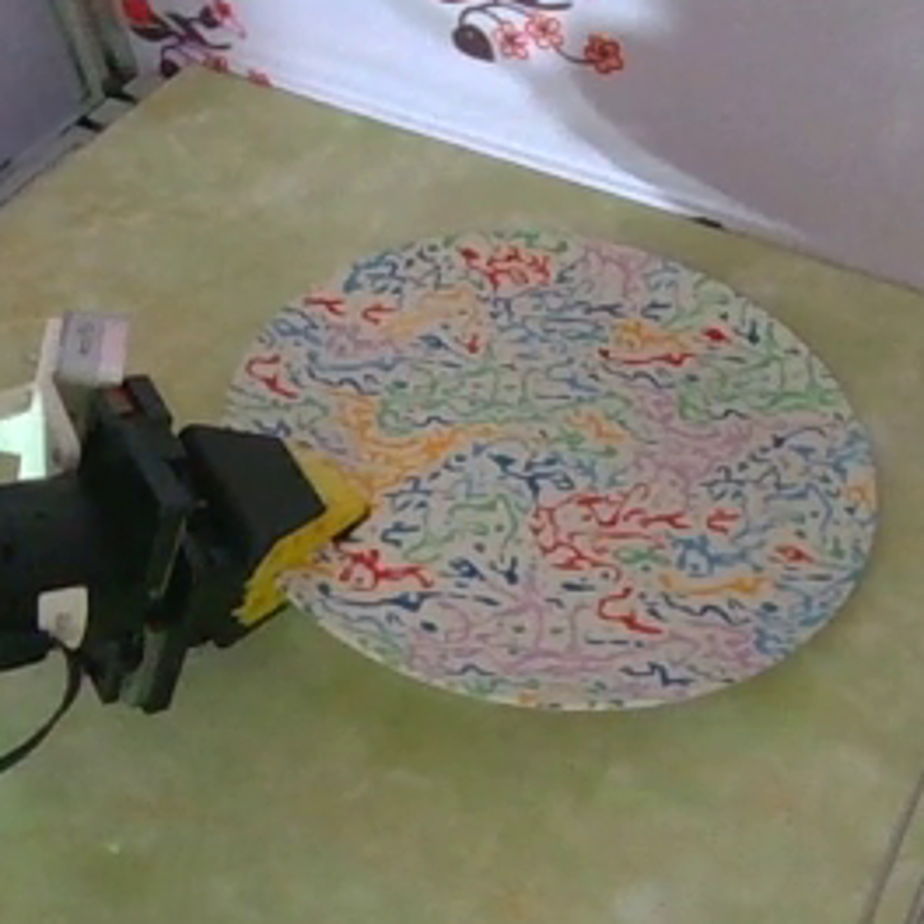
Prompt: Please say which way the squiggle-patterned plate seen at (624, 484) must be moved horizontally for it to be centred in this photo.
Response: Left

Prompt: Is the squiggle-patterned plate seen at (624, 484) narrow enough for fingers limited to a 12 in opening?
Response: Yes

